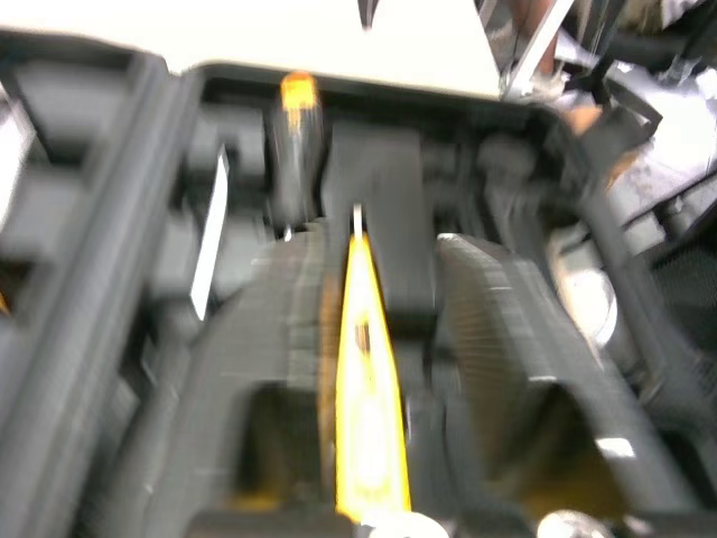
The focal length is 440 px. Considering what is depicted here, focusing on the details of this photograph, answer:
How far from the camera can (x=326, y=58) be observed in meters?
0.291

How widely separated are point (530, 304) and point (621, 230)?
158mm

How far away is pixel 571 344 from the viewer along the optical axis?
60 mm

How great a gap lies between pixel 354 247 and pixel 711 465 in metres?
0.132

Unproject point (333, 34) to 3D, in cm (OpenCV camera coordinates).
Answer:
(-1.8, -17.1, 32.0)

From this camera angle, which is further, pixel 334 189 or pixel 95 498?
pixel 334 189

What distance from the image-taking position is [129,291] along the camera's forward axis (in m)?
0.130

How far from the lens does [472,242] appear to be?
8.6 centimetres

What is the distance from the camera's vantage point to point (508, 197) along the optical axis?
0.213 meters

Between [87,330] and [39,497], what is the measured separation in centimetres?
4.3

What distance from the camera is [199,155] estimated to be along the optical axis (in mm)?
182

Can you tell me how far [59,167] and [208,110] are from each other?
0.228 ft

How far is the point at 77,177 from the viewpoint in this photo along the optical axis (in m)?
0.164

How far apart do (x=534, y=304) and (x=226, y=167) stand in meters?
0.151

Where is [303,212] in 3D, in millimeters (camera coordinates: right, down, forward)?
(-22, -22, 176)

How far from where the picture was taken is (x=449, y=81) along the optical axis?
0.949 feet

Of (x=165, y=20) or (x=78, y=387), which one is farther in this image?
(x=165, y=20)

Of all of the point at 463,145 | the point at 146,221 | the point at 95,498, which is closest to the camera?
the point at 95,498

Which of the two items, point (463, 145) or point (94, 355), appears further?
point (463, 145)

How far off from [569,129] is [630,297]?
0.113 metres

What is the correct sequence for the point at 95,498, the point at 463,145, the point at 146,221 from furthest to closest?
the point at 463,145 → the point at 146,221 → the point at 95,498

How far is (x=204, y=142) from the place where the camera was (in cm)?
18.7

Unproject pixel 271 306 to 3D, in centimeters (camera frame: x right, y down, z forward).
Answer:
(-1.3, 0.6, 6.3)
